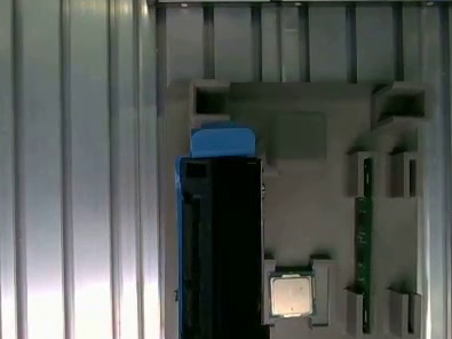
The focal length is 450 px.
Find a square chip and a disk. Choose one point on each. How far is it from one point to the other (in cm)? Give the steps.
Square chip: at (293, 296), depth ≈ 35.9 cm
Disk: at (222, 280), depth ≈ 12.3 cm
Gap in the image plane ≈ 8.5 cm
Depth gap = 35.9 − 12.3 = 23.6 cm
Straight-line distance = √(gap in the image plane² + depth gap²) = √(8.5² + 23.6²) = 25.1 cm
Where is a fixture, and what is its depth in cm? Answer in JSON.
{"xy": [307, 141], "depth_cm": 36.9}
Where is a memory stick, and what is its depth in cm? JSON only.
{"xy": [362, 245], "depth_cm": 36.4}
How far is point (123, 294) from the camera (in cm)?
37.7
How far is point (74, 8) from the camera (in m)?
0.37
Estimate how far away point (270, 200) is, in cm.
36.9
